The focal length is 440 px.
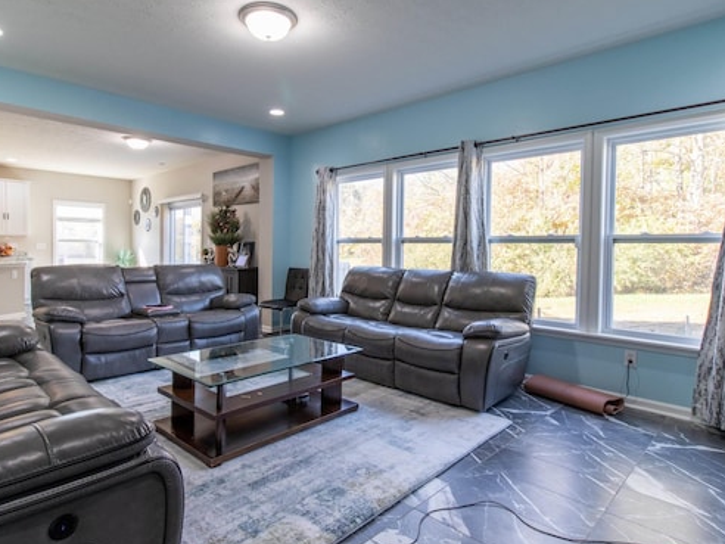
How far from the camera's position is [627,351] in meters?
3.42

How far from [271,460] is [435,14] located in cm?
290

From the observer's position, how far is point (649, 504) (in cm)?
214

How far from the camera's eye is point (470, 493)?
84.9 inches

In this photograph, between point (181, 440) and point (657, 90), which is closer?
point (181, 440)

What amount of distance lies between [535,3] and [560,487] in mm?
2771

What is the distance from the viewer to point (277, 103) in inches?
179

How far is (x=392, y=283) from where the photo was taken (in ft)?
14.6

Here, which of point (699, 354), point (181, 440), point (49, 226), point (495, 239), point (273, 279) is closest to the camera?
point (181, 440)

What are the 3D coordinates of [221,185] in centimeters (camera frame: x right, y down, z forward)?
(-224, -137, 673)

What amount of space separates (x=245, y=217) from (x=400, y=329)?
11.5ft

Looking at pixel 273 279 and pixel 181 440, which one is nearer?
pixel 181 440

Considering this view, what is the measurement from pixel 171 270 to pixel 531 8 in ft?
13.8

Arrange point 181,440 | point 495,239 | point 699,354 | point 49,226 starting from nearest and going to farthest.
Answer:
point 181,440
point 699,354
point 495,239
point 49,226

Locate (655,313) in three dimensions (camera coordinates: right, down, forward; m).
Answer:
(2.14, 0.30, 3.39)

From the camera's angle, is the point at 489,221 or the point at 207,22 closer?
the point at 207,22

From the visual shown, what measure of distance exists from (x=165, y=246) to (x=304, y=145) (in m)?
4.12

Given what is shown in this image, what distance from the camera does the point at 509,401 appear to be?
11.3ft

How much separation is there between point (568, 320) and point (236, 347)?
8.90ft

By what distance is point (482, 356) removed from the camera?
3076mm

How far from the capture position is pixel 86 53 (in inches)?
129

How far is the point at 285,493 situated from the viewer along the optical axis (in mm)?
2056

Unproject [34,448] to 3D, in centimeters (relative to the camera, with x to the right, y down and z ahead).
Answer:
(-78, 42, 100)
